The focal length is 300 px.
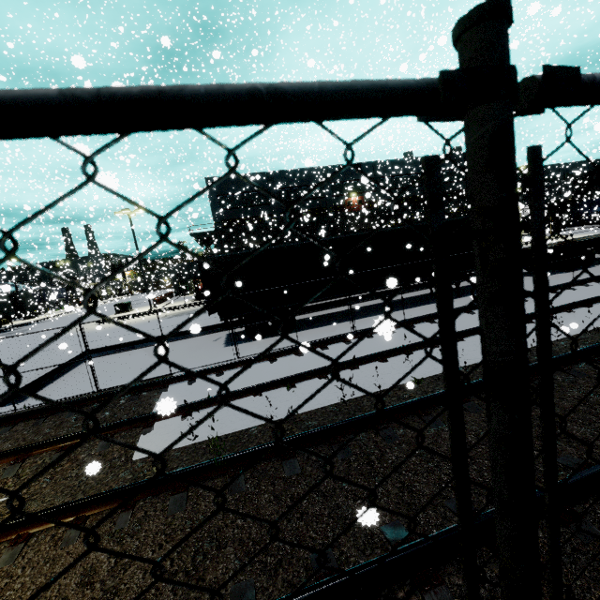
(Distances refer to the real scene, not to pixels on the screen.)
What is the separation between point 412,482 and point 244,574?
6.72 ft

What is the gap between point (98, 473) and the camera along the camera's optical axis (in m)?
4.88

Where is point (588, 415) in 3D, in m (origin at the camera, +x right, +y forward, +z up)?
(4.05, 4.21, -1.63)

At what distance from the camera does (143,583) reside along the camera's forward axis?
2.88 m

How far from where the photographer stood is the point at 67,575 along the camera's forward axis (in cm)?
310

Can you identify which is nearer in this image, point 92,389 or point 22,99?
point 22,99

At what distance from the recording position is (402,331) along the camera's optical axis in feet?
31.2

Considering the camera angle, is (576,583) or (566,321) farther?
(566,321)

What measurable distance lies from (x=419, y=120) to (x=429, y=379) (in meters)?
6.64

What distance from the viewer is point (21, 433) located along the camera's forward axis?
263 inches

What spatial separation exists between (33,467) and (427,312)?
13.2m

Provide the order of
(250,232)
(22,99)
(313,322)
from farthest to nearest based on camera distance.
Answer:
(250,232) → (313,322) → (22,99)

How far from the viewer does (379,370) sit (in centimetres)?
684

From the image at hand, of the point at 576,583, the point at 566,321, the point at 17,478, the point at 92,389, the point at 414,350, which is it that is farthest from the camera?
the point at 92,389

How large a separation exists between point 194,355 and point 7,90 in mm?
13114

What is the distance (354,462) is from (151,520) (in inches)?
103

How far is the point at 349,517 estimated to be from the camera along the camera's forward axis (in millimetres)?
3234

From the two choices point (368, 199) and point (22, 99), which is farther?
point (368, 199)

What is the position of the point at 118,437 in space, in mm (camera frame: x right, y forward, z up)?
(-3477, 5750, -2632)

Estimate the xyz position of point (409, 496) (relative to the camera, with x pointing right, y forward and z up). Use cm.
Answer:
(123, 337, -221)

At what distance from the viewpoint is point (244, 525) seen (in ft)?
11.0

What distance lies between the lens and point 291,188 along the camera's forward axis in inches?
1652

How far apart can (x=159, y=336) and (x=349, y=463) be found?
46.6 feet
